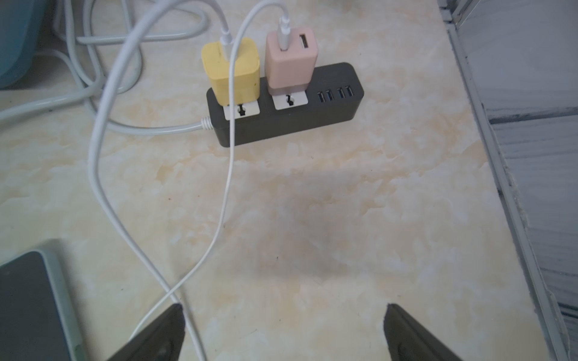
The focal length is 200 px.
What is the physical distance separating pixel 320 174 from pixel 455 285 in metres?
0.157

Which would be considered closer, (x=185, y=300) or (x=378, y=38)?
(x=185, y=300)

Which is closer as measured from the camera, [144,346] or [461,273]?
[144,346]

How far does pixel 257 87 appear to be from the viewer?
16.9cm

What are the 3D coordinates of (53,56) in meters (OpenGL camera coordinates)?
(-0.257, 0.139, -0.225)

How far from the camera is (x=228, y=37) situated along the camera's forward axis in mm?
133

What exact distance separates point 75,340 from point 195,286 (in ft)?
0.303

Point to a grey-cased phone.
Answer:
[28,306]

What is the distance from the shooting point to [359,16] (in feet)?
0.901

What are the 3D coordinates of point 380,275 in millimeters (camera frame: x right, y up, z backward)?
(87, -72, -186)

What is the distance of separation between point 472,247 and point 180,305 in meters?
0.254

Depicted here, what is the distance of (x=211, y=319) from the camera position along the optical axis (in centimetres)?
17.0

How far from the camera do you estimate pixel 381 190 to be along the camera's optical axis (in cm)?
20.8

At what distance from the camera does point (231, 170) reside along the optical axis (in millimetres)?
198

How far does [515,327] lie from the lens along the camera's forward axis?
0.591 ft

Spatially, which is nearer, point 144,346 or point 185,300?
point 144,346

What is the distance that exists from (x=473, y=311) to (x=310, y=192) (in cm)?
17.7

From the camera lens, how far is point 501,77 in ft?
0.780
